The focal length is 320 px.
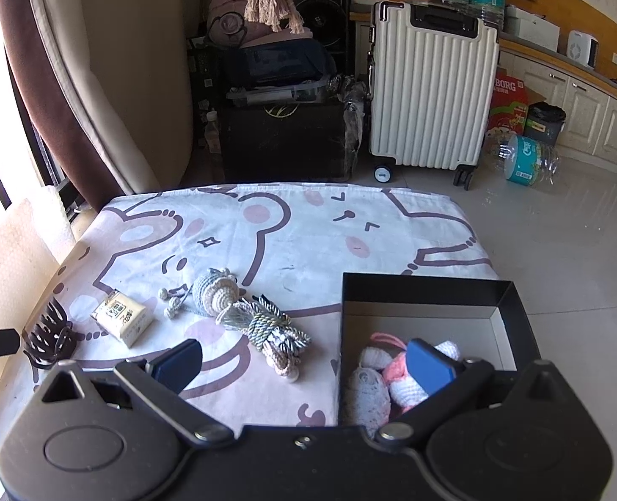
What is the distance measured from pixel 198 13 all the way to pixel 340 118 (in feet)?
2.647

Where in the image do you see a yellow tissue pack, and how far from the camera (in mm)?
(122,318), 324 mm

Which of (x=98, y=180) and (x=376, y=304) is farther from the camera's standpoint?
(x=98, y=180)

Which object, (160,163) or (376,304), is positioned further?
(160,163)

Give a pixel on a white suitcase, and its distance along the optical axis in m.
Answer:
(431, 89), 0.724 m

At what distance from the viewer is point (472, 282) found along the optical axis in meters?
0.310

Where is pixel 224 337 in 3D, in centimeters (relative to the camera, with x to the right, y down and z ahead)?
(-9.5, 9.8, 33.6)

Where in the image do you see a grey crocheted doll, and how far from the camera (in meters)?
(214, 293), 0.330 meters

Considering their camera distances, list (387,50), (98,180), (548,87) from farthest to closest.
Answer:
(548,87) → (387,50) → (98,180)

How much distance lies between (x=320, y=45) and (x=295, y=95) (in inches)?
6.82

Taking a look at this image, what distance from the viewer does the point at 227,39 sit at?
0.719 metres

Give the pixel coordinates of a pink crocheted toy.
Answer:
[406, 383]

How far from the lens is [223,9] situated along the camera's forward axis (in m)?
0.663

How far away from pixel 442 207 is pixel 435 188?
1.384 feet

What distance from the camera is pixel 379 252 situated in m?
0.437

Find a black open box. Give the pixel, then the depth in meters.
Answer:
(427, 294), 0.324 meters

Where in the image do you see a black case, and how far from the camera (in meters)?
(283, 139), 0.802 meters

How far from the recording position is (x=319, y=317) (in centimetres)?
35.6

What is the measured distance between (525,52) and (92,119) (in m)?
1.544

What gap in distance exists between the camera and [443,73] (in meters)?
0.688

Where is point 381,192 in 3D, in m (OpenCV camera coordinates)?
(0.127, -0.101, 0.535)

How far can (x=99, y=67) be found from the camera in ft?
1.274

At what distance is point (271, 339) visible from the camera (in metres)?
0.303
